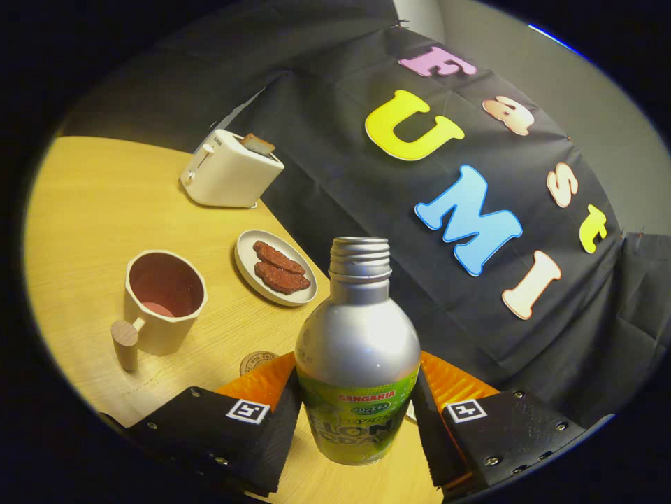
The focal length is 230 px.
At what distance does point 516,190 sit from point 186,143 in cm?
130.7

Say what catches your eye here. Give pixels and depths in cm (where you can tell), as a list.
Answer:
- toaster (229, 172): 42.1 cm
- cup (163, 301)
- plate (244, 262): 41.2 cm
- round coaster (257, 361)
- counter (90, 211)
- bottle (358, 350): 8.6 cm

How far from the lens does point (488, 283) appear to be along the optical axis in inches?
25.07

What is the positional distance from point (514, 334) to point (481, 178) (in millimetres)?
668

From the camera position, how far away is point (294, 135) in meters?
0.76

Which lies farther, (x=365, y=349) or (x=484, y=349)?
(x=484, y=349)

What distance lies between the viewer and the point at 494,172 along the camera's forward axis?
1.999 ft

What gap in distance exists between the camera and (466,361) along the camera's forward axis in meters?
0.66

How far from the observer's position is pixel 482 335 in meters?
0.64

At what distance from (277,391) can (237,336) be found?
8.80 inches

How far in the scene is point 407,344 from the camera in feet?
0.30

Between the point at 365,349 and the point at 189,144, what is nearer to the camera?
the point at 365,349

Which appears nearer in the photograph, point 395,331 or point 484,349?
point 395,331

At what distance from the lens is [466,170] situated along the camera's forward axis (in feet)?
2.08

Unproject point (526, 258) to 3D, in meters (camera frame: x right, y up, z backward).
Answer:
(0.663, -0.018, -0.597)

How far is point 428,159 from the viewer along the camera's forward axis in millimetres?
661

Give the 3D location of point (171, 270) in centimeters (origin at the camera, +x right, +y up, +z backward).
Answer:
(-17.1, -1.9, -19.2)

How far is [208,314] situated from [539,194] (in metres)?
1.02
